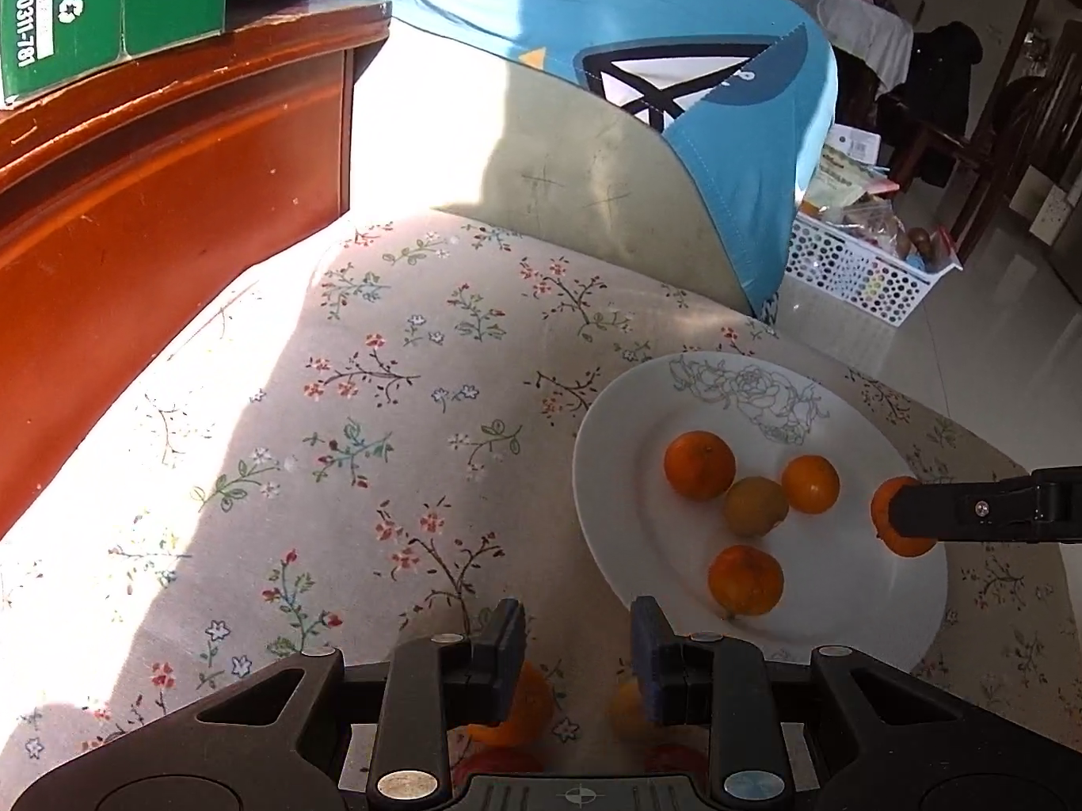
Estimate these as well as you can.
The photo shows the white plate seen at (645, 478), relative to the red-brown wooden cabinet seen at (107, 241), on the right.
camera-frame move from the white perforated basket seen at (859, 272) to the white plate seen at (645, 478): 55.9 centimeters to the left, 42.4 centimeters down and 84.0 centimeters back
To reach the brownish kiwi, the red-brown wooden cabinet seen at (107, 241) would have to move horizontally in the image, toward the right.
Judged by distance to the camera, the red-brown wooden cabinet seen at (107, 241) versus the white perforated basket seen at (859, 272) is closer.
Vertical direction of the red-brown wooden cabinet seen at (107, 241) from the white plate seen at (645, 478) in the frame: up
